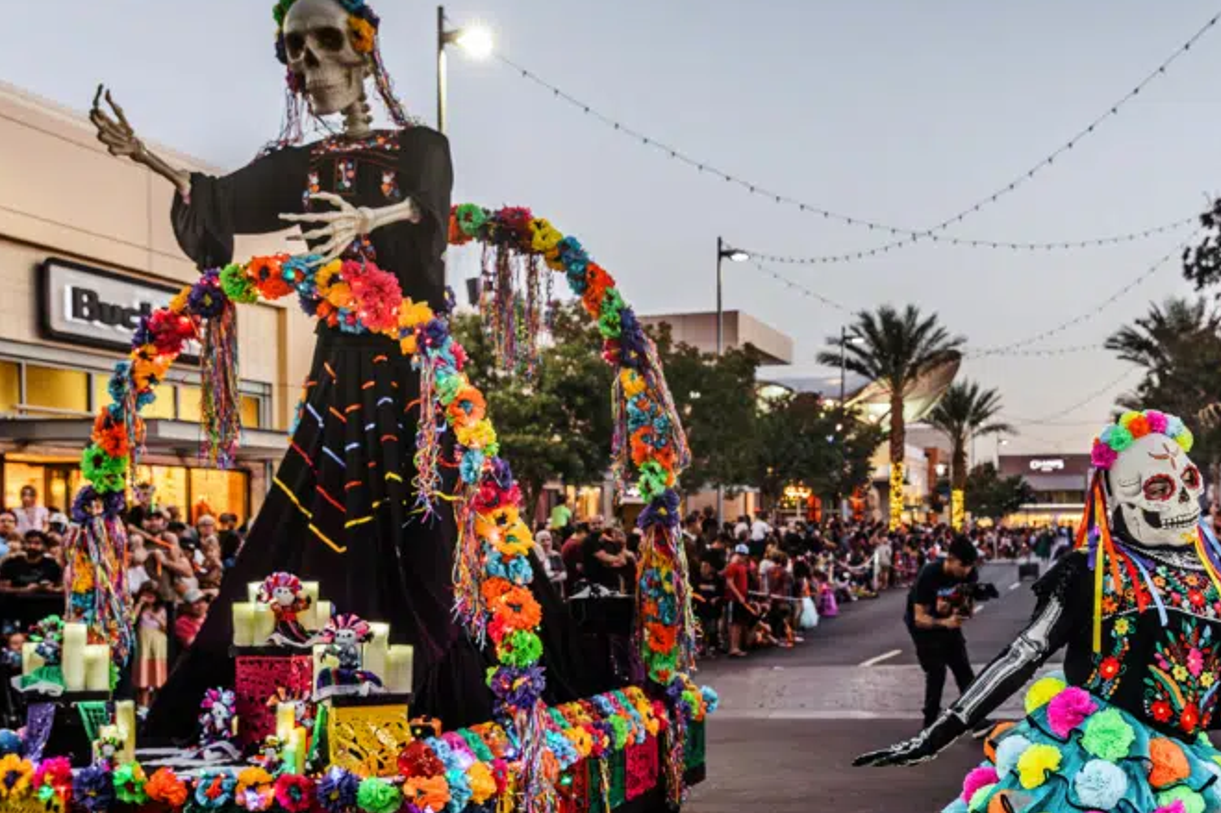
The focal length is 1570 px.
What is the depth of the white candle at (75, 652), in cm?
643.8
